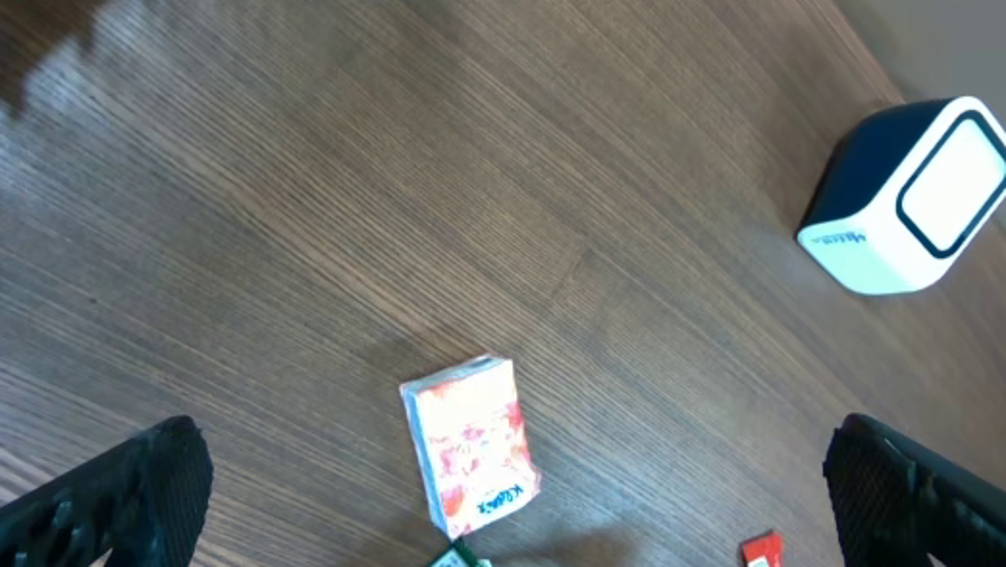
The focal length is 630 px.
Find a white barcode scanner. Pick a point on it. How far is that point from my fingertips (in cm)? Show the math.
Where the fingertips would meet: pixel (517, 450), depth: about 9.5 cm
White barcode scanner: pixel (926, 168), depth: about 39.2 cm
Forward = object depth - fingertip depth = 39.2 - 9.5 = 29.7 cm
Right of the fingertips: about 25.5 cm
Down from the fingertips: about -7.2 cm
Total distance = sqrt(forward^2 + right^2 + down^2) = sqrt(29.7^2 + 25.5^2 + (-7.2)^2) = 39.8 cm
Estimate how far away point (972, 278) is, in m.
0.540
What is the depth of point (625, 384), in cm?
37.1
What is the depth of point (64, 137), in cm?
25.1
